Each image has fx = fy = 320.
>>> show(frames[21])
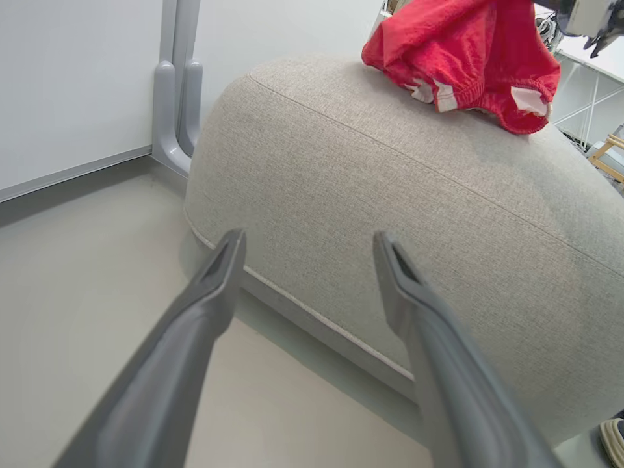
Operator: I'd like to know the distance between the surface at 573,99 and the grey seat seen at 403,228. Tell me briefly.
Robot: Around 413.4 centimeters, point to point.
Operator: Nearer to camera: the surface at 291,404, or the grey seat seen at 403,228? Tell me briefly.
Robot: The grey seat seen at 403,228 is closest.
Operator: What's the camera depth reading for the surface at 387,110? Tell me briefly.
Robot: Maybe 32.6 centimeters.
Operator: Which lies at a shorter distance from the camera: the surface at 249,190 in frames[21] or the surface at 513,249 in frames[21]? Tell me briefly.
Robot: That would be the surface at 513,249 in frames[21].
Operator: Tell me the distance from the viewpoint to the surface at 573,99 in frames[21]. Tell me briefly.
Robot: 320.4 centimeters or so.
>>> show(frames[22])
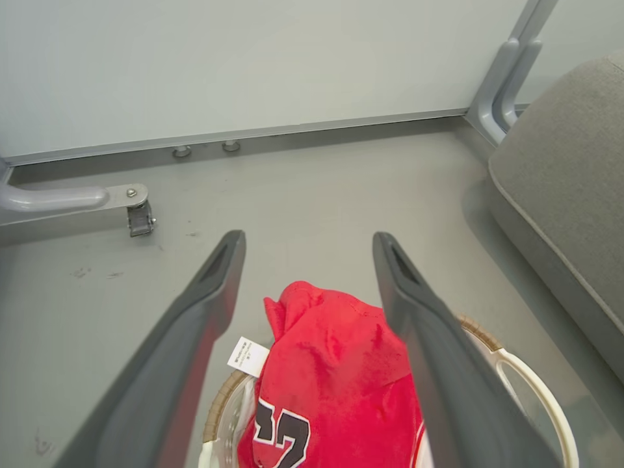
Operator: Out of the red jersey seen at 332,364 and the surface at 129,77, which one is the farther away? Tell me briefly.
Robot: The surface at 129,77 is the farther one.
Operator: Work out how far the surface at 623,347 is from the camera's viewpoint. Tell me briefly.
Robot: Somewhere near 40.8 centimeters.
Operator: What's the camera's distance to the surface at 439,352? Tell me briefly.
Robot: That's 6.7 centimeters.
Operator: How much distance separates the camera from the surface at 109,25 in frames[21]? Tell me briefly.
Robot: It's roughly 41.2 centimeters from the lens.
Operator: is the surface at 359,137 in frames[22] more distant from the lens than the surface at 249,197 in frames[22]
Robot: Yes.
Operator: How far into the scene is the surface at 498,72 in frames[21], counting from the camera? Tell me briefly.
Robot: Estimated at 33.5 centimeters.
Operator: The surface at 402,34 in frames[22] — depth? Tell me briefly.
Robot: Depth: 54.4 centimeters.
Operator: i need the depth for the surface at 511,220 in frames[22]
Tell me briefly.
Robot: It's roughly 52.7 centimeters from the lens.
